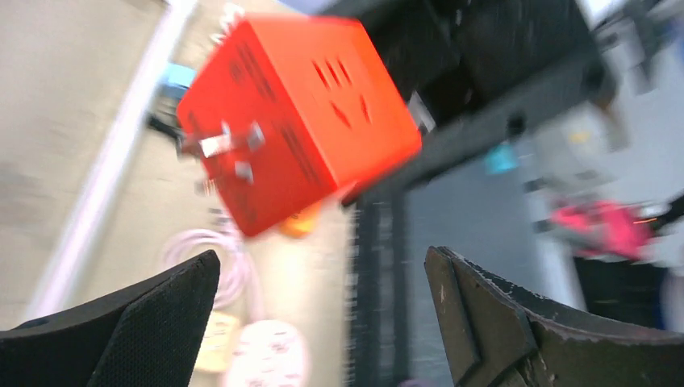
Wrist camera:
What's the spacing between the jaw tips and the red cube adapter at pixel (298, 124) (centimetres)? 6.6 centimetres.
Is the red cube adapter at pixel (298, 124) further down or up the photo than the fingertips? Up.
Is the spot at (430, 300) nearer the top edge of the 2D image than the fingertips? No.
